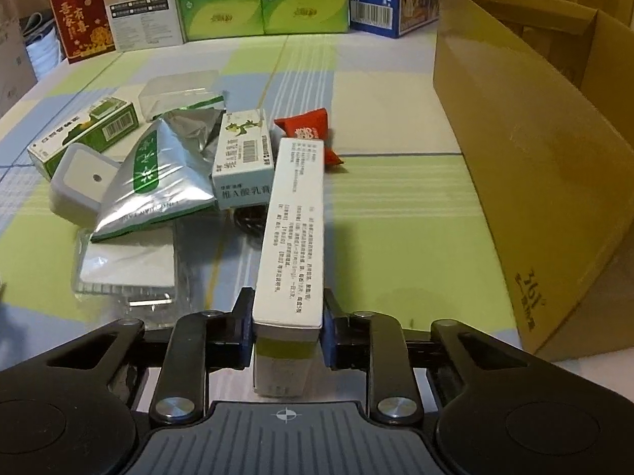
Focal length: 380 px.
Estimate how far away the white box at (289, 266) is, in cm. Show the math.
Actual size ≈ 2.0 cm
Opposite edges: (259, 266), (323, 268)
Size in pixels = sqrt((323 - 259)^2 + (268 - 266)^2) = 64 px
Distance = focal length * actual size / size in pixels = 380 * 2.0 / 64 = 11.9 cm
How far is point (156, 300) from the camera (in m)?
0.19
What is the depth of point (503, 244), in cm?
21.5
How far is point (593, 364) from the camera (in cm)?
15.6
